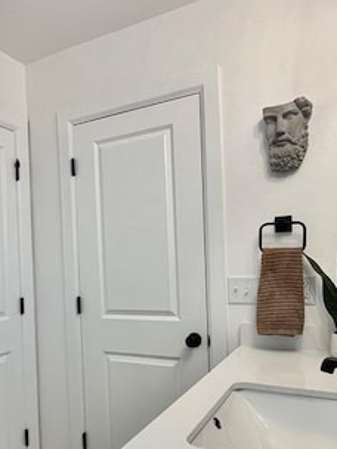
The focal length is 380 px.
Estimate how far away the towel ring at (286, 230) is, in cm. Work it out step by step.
Edges: (257, 233), (307, 233)
True size: about 20.8 cm
Apparent size = 307 - 257 = 50 px
Depth = focal length * true size / apparent size = 380 * 20.8 / 50 = 158.1 cm
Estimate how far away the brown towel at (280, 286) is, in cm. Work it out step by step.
Edges: (280, 247), (280, 336)
True size: about 36.7 cm
Apparent size = 336 - 247 = 89 px
Depth = focal length * true size / apparent size = 380 * 36.7 / 89 = 156.7 cm
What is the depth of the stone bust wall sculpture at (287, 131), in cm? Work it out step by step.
Edges: (287, 102), (287, 175)
True size: about 30.1 cm
Apparent size = 175 - 102 = 73 px
Depth = focal length * true size / apparent size = 380 * 30.1 / 73 = 156.7 cm
